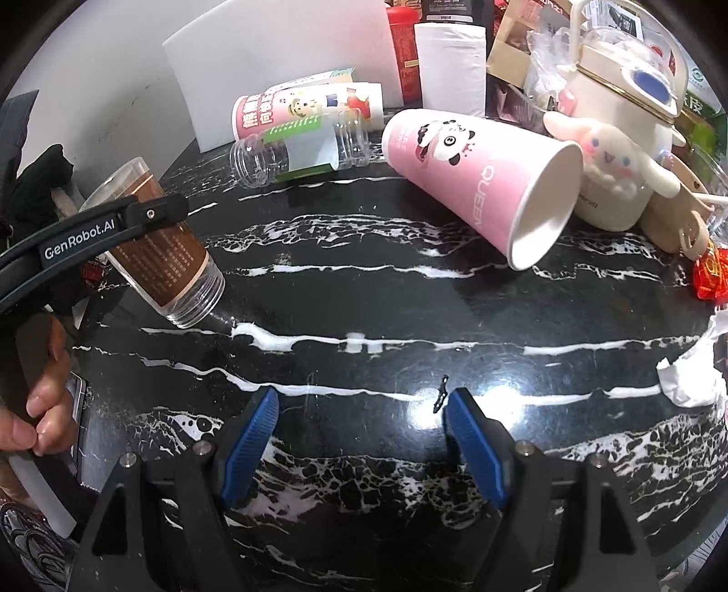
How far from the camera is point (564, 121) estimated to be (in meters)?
0.111

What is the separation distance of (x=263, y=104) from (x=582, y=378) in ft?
1.232

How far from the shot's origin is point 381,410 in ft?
0.474

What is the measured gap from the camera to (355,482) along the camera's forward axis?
0.128 meters

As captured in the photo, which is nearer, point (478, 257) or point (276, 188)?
point (478, 257)

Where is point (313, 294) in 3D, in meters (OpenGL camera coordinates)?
(-0.033, 0.013, -0.187)

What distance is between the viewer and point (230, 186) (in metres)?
0.289

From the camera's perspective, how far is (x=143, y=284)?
0.451 feet

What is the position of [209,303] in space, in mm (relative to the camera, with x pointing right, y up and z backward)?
(-117, 8, -191)

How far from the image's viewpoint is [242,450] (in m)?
0.076

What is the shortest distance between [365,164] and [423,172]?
0.089m

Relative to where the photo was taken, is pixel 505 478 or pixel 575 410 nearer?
pixel 505 478

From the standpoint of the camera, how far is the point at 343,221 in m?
0.216

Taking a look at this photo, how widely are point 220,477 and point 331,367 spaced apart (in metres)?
0.102

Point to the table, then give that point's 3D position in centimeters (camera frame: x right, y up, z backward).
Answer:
(364,291), at (0.2, 1.5, -18.1)

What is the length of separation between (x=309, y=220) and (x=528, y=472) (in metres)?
0.225

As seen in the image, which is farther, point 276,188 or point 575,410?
point 276,188

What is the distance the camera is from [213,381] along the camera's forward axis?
0.171 m
